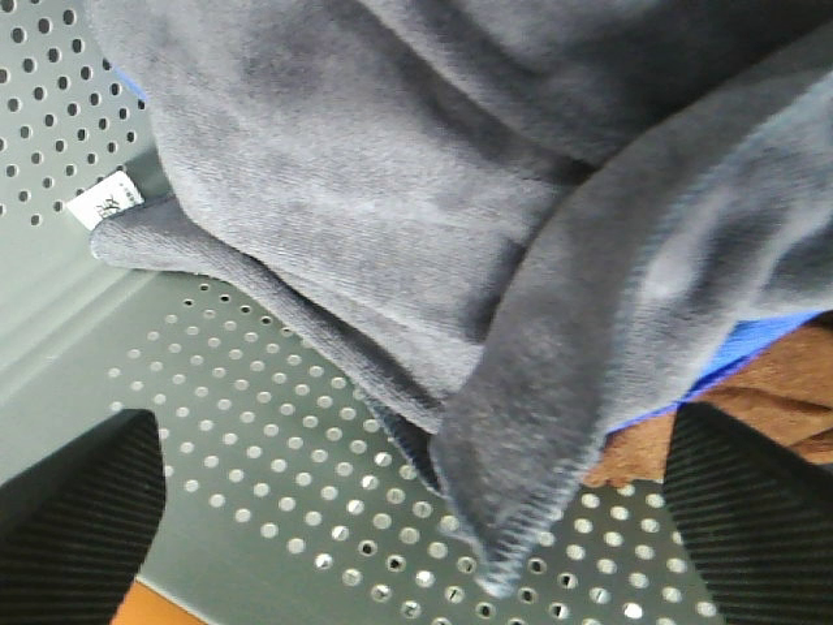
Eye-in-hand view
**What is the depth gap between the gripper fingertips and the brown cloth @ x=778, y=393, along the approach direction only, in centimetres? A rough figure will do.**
6 cm

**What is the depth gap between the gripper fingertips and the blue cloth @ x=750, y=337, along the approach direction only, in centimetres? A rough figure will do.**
5 cm

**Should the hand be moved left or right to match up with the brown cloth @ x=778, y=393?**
Right

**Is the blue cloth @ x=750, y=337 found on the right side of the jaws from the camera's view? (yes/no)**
Yes

